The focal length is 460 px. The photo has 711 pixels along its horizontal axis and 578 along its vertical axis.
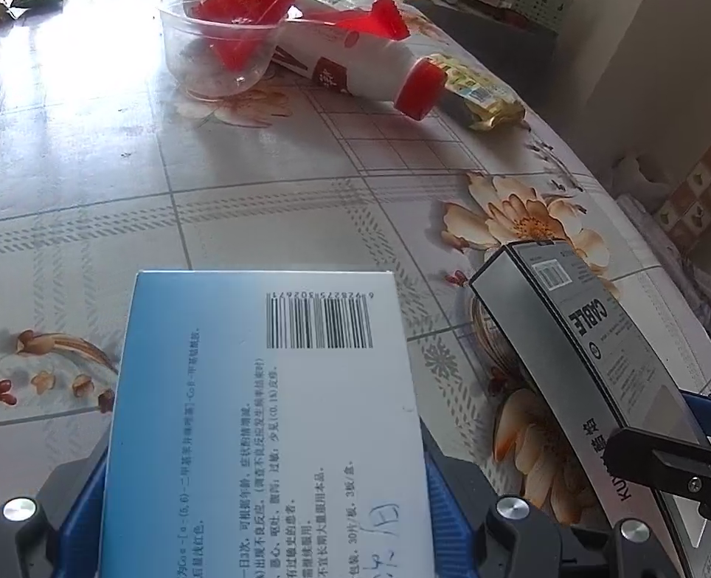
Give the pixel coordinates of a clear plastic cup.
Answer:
[222,38]

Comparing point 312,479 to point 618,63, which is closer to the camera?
point 312,479

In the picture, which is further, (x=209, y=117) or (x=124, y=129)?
(x=209, y=117)

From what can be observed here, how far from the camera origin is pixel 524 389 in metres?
0.19

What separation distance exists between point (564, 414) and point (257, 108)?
230 mm

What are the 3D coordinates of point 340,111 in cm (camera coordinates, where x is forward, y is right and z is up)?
(27.9, -0.6, 11.5)

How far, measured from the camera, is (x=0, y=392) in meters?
0.11

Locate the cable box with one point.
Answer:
(576, 325)

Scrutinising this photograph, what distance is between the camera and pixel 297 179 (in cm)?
22.3

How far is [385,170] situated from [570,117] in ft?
4.15

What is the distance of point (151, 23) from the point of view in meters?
0.30

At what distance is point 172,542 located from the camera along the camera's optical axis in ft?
0.24

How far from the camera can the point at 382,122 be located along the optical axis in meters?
0.28

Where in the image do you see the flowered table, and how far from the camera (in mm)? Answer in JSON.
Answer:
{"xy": [8, 222], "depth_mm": 154}

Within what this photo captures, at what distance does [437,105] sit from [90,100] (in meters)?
0.25

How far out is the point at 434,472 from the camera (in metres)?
0.09

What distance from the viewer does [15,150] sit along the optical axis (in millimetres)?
180

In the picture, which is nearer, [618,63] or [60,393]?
[60,393]

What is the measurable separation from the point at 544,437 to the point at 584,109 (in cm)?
133.3

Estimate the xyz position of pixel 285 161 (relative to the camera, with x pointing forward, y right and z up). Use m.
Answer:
(0.230, -0.035, 0.067)
